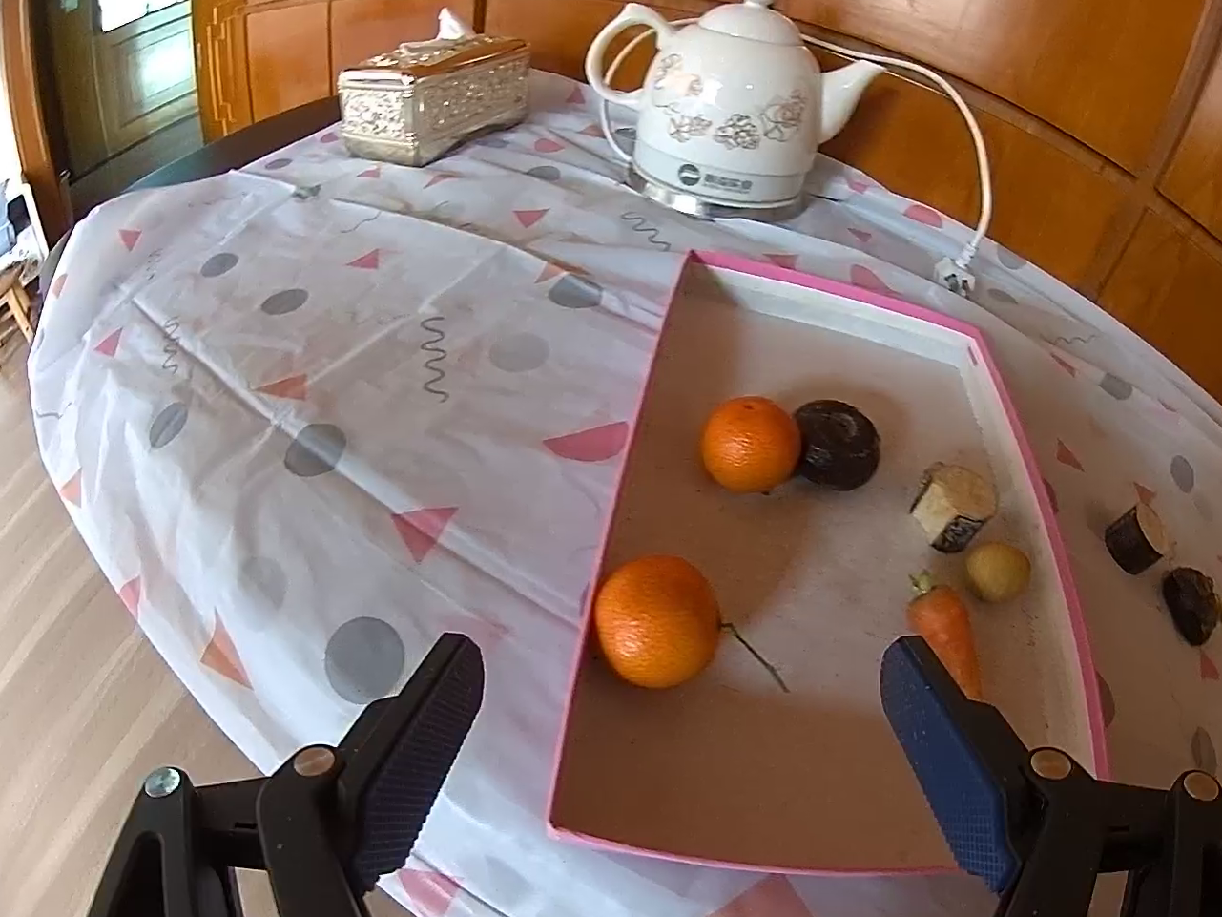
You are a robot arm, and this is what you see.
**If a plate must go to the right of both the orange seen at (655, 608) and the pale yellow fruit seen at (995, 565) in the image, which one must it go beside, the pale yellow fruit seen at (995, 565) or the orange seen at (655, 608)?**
the pale yellow fruit

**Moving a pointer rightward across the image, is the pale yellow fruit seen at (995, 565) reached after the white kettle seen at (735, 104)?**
yes

